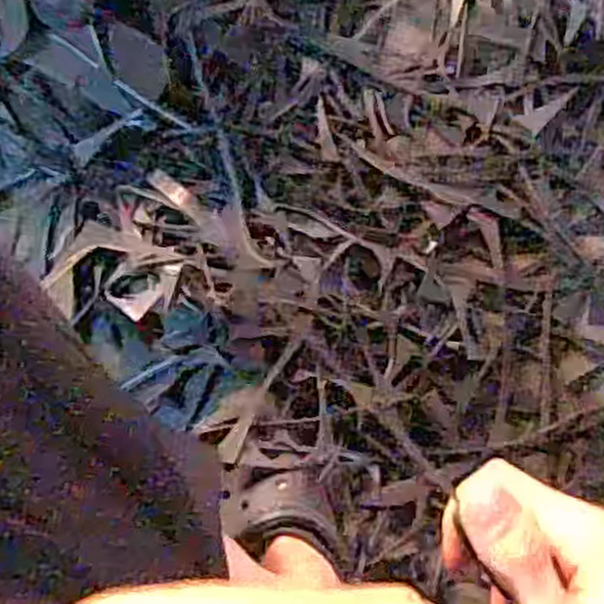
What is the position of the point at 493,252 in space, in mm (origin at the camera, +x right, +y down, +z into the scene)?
(166, -43, 661)

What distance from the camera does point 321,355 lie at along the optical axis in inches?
24.76

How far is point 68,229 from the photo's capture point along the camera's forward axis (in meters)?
0.666

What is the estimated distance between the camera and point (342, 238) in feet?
2.141

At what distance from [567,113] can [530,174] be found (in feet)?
0.217

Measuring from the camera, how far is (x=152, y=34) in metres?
0.637

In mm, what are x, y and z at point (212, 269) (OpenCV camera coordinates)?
(-68, -27, 638)

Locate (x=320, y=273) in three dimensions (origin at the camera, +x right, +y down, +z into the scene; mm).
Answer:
(17, -24, 643)

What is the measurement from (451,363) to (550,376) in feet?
0.296

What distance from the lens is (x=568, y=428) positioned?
2.154 ft

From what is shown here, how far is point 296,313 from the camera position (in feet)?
2.070

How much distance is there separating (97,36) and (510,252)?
0.379 m

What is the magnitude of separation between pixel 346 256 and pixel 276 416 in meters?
0.140

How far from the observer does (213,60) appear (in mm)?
652

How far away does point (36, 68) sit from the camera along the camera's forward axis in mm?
640

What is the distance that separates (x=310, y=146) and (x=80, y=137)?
0.604 feet

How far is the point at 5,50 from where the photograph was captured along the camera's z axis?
0.633 meters

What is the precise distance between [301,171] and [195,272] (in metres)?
0.122
